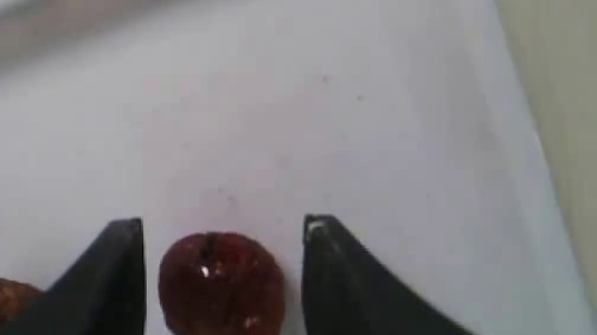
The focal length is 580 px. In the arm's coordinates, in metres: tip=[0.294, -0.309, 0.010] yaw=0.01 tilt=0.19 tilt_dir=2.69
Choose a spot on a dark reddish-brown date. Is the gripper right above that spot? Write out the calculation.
Dark reddish-brown date: at (222, 288)
Where the gripper would land: (232, 233)
Error right in the image ≈ -0.001 m
Error up in the image ≈ -0.009 m
Image right, in the arm's axes = (cos(yaw), sin(yaw)) = (cos(0.01), sin(0.01)) = (1.000, 0.010)
Image up, in the arm's axes = (-sin(yaw), cos(yaw)) = (-0.010, 1.000)
Move = error right × image right + error up × image up = -0.001 × (1.000, 0.010) + (-0.009) × (-0.010, 1.000) = (-0.001, -0.009) m
New position = tip + move = (0.294, -0.309) + (-0.001, -0.009) = (0.293, -0.318) m
Length of the move = √((-0.001)² + (-0.009)²) = 0.009 m
Lined up (within 0.02 m)? 0.009 < 0.02, so yes
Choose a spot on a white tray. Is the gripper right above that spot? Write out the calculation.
White tray: at (313, 60)
Where the gripper would land: (232, 233)
Error right in the image ≈ 0.016 m
Error up in the image ≈ 0.038 m
Image right, in the arm's axes = (cos(yaw), sin(yaw)) = (cos(0.01), sin(0.01)) = (1.000, 0.010)
Image up, in the arm's axes = (-sin(yaw), cos(yaw)) = (-0.010, 1.000)
Move = error right × image right + error up × image up = 0.016 × (1.000, 0.010) + 0.038 × (-0.010, 1.000) = (0.016, 0.038) m
New position = tip + move = (0.294, -0.309) + (0.016, 0.038) = (0.310, -0.271) m
Length of the move = √(0.016² + 0.038²) = 0.041 m
Lined up (within 0.02 m)? 0.041 ≥ 0.02, so no
